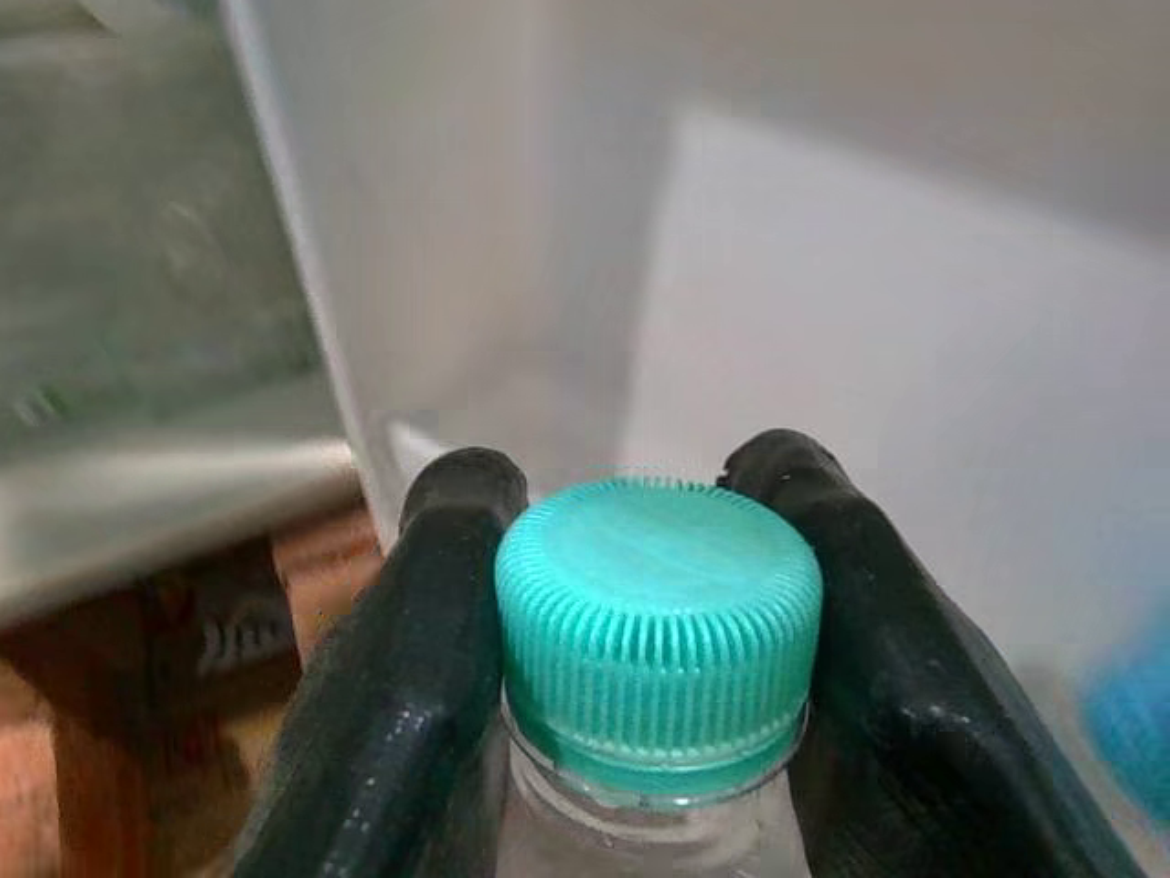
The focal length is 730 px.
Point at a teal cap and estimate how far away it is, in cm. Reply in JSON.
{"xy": [660, 602], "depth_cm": 6.2}
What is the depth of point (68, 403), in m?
0.44
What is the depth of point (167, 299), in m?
0.43
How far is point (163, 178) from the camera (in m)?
0.38
